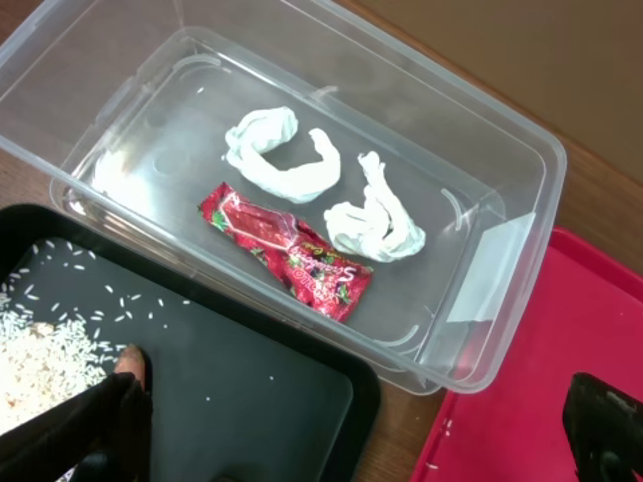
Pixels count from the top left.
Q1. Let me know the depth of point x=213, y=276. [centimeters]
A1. Point x=213, y=276 sits 31.7 centimeters from the camera.

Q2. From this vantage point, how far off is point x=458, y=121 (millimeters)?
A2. The z-distance from the camera to point x=458, y=121 is 315 millimeters.

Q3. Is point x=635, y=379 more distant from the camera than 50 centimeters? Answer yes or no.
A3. no

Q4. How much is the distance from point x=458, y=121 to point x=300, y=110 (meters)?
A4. Point x=300, y=110 lies at a distance from point x=458, y=121 of about 0.133 meters.

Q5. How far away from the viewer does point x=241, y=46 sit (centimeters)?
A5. Looking through the camera, point x=241, y=46 is about 36.9 centimeters away.

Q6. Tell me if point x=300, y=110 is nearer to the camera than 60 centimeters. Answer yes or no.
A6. yes

